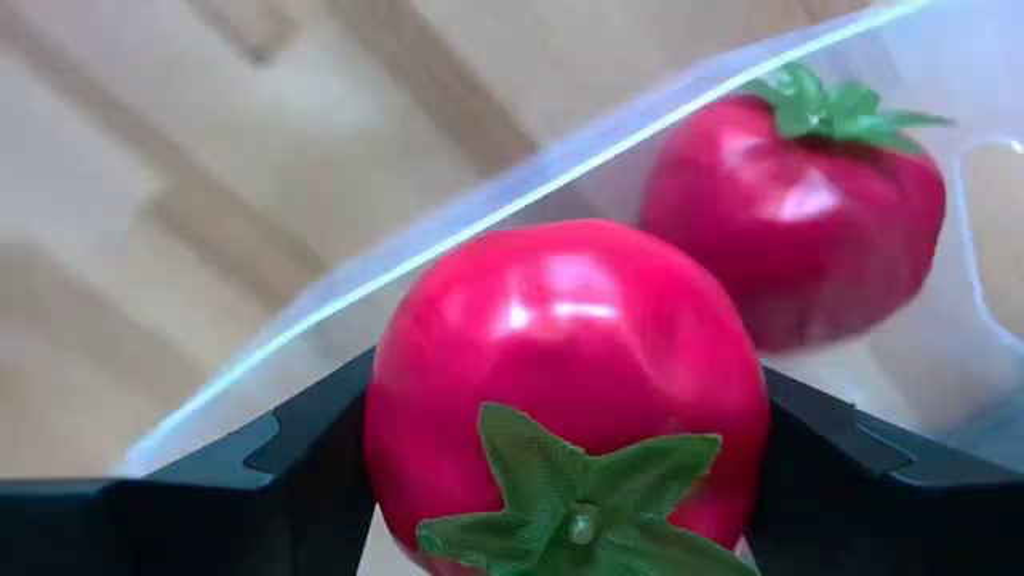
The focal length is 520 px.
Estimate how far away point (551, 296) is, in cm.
7.1
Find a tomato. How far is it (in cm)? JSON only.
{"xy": [567, 322], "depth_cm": 7.0}
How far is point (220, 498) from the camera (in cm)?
4.8
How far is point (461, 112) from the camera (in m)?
0.15
